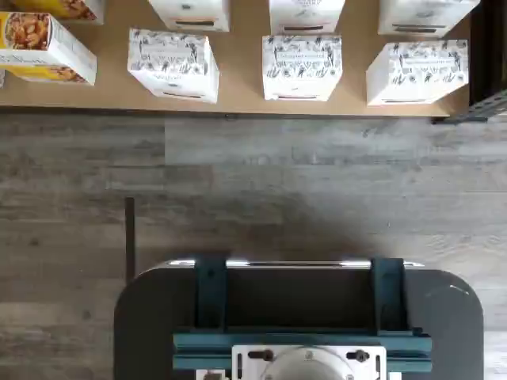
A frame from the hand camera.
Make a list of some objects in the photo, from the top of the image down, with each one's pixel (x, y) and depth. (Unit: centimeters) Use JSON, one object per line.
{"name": "yellow food box", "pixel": [35, 47], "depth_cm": 73.2}
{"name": "white patterned box", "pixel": [169, 64], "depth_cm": 74.3}
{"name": "white patterned box", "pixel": [295, 68], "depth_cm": 74.0}
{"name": "white patterned box", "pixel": [425, 72], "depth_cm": 73.3}

